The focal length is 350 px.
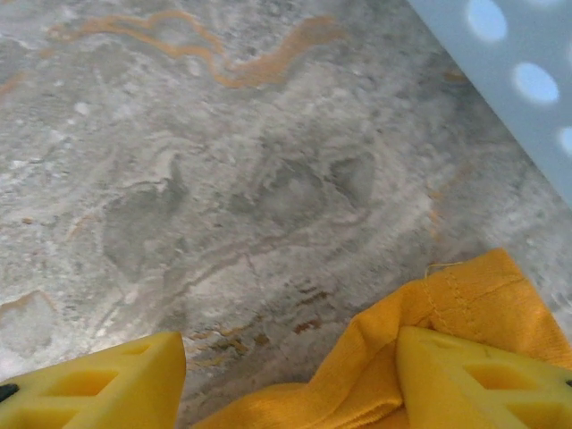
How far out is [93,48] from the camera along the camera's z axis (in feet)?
0.297

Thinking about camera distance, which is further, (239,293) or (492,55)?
(239,293)

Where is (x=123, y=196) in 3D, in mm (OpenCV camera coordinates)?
(-45, -5, 96)

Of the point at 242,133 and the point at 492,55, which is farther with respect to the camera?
the point at 242,133

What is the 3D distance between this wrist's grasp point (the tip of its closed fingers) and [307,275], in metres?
0.019

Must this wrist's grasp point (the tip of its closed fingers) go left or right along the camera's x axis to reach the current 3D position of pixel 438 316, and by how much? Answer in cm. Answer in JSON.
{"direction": "right", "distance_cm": 3.7}

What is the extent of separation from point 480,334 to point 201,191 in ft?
0.261

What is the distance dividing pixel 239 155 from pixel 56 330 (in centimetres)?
7.7

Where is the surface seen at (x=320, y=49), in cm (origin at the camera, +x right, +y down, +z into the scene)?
(0.8, -4.1, 8.6)

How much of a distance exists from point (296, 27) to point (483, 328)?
8.7cm

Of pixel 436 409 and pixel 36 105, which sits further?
pixel 36 105

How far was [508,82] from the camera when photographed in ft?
0.236

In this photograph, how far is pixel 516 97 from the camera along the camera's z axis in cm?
7.3

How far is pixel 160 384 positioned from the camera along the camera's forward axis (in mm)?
79

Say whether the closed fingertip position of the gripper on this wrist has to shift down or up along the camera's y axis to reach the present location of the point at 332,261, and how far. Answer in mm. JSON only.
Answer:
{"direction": "up", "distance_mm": 23}

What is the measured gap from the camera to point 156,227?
0.317 ft

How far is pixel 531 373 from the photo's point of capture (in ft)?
0.217

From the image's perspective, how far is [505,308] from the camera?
0.084 m

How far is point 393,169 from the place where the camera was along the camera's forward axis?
8.9cm

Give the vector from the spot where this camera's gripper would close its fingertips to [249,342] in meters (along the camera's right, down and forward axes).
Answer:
(-0.012, 0.001, 0.006)

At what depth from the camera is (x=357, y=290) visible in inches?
3.73

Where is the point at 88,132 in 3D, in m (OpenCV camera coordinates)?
(-0.054, -0.022, 0.094)

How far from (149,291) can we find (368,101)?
0.079m

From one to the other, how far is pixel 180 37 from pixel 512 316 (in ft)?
0.352

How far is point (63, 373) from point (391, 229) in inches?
3.19
